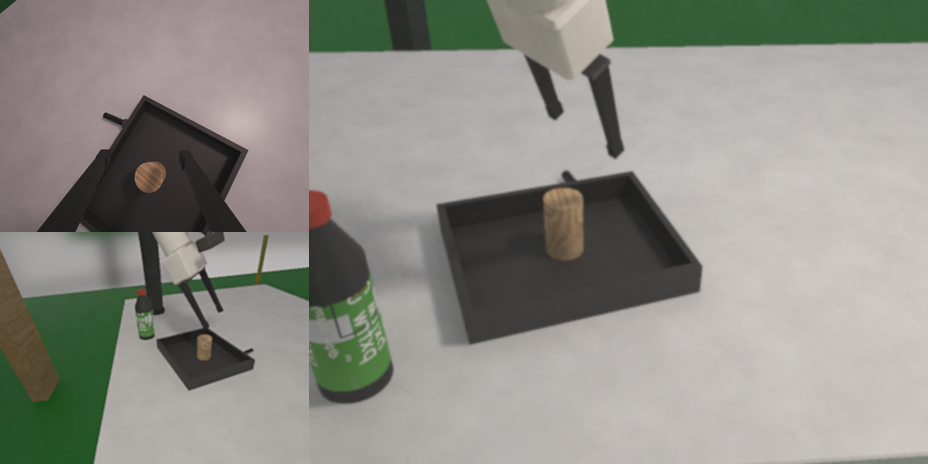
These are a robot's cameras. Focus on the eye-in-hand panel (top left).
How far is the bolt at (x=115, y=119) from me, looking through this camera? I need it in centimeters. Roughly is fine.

30 centimeters

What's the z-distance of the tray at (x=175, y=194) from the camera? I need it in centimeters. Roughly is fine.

26 centimeters

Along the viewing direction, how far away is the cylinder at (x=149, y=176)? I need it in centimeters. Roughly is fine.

22 centimeters

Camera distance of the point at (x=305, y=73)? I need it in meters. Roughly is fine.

0.29 meters

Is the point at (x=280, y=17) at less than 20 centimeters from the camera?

no

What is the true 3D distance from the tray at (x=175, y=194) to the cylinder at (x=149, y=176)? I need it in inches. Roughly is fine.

3 inches

